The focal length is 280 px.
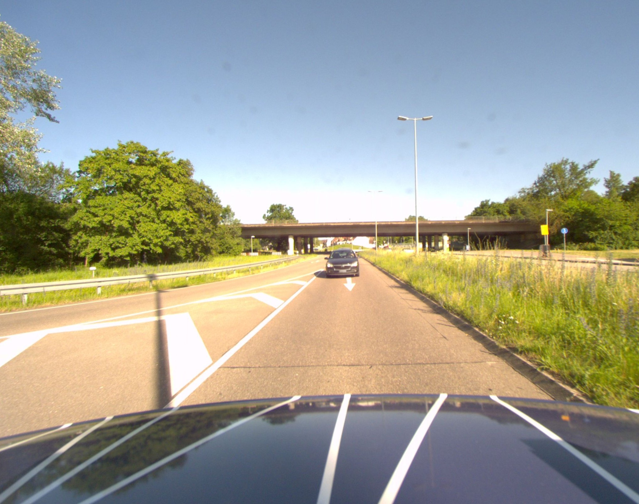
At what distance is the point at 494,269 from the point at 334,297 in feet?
16.1

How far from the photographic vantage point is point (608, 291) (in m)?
4.04

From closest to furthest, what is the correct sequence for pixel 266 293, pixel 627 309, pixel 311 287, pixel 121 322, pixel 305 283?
pixel 627 309, pixel 121 322, pixel 266 293, pixel 311 287, pixel 305 283

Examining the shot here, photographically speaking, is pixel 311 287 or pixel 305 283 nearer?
pixel 311 287

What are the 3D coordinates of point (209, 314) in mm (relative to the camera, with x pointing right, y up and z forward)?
(-2967, -1723, 8206)

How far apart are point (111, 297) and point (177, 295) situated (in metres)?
2.36

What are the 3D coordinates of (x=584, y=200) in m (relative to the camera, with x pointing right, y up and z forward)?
(45.97, 8.91, 44.69)

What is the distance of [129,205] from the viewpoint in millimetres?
23339

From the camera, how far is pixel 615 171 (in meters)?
49.5

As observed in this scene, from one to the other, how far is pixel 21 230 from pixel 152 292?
2325 centimetres

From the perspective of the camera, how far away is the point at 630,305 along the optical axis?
355cm

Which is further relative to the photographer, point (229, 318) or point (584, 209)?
point (584, 209)

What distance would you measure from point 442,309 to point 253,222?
60792 millimetres

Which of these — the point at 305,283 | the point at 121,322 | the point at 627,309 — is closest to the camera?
the point at 627,309

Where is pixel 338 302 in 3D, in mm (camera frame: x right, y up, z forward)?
(616, -1527, 8596)

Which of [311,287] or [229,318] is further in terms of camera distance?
[311,287]

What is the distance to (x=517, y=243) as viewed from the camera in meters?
66.2

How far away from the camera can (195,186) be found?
26.9 meters

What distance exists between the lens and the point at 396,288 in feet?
34.8

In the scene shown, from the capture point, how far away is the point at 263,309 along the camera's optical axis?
8348 mm

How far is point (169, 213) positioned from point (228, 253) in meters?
32.5

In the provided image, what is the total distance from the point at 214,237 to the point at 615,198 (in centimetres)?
6518

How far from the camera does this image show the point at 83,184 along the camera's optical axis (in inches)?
862
